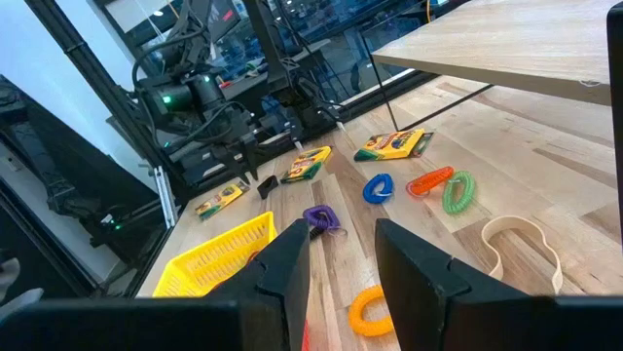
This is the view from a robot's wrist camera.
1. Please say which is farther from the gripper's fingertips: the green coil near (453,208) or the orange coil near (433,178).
orange coil
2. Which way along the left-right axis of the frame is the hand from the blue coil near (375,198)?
left
